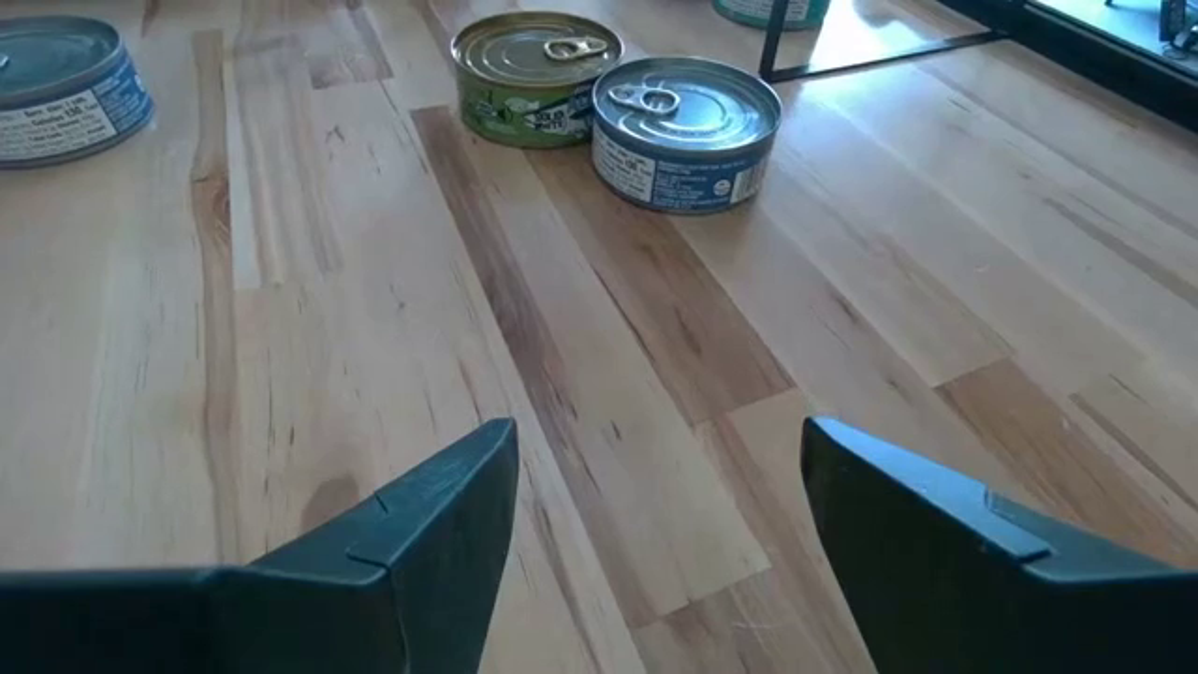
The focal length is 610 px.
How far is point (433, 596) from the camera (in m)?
0.069
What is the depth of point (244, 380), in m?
0.202
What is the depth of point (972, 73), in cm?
38.5
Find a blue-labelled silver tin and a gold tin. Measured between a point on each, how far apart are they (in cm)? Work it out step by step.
Blue-labelled silver tin: pixel (687, 128), depth ≈ 26.5 cm
Gold tin: pixel (538, 77), depth ≈ 28.6 cm
Offset in the image plane ≈ 7.5 cm
Depth offset = 28.6 - 26.5 = 2.1 cm
Total distance = sqrt(offset in the image plane^2 + depth offset^2) = sqrt(7.5^2 + 2.1^2) = 7.8 cm
